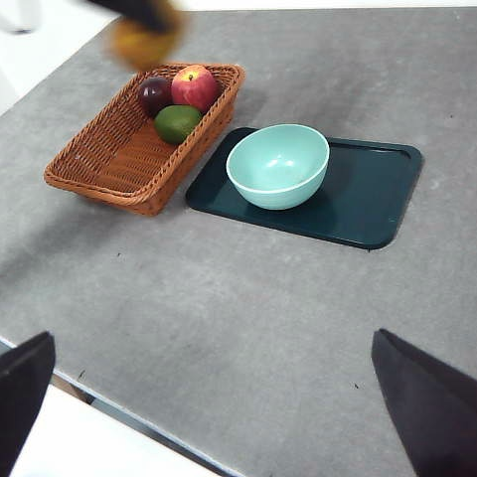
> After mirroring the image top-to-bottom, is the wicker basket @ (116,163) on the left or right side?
left
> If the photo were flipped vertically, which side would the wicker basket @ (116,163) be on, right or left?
left
